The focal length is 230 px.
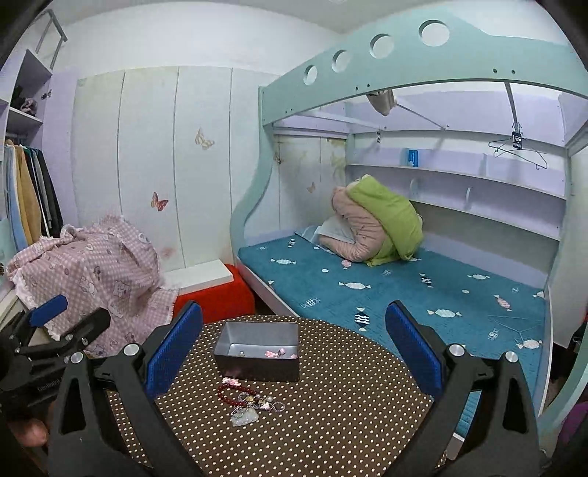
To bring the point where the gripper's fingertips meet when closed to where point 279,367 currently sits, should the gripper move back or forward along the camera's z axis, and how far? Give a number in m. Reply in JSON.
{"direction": "forward", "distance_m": 0.194}

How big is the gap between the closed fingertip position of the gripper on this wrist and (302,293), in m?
1.02

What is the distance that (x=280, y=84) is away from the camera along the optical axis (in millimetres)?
1179

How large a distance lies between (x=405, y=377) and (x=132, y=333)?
37.75 inches

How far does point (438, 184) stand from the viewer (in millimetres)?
1335

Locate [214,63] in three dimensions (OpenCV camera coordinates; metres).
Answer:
(-0.567, -1.259, 1.193)

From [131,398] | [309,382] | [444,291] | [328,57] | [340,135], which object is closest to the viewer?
[131,398]

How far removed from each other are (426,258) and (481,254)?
431 millimetres

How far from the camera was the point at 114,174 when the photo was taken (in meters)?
1.06

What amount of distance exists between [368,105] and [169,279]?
2.10 m

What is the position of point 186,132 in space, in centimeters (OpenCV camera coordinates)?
(-71.2, -70.6, 126.1)

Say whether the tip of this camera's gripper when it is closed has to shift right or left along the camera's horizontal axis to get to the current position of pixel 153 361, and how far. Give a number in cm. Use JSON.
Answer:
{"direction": "left", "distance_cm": 5.2}

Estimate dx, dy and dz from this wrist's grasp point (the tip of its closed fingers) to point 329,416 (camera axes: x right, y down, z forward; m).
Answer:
(0.053, 0.236, 0.136)

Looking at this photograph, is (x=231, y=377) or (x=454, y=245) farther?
(x=454, y=245)

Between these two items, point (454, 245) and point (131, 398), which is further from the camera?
point (454, 245)

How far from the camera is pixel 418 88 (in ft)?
4.13

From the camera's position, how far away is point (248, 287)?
1.44 metres

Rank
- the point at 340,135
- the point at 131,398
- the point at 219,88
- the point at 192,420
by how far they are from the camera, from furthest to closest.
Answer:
the point at 340,135 > the point at 219,88 > the point at 192,420 > the point at 131,398

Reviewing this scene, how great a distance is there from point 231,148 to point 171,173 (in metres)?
0.45

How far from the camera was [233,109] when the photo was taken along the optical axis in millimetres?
1377

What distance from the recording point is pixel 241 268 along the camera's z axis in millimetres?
1586

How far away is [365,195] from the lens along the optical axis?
1414mm

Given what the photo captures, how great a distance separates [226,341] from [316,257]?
1.18 metres

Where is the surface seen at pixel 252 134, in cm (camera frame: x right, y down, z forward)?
(-29.9, -76.0, 151.0)

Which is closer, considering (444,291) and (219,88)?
(444,291)

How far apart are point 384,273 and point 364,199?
1.606ft

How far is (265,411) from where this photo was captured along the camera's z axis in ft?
0.91
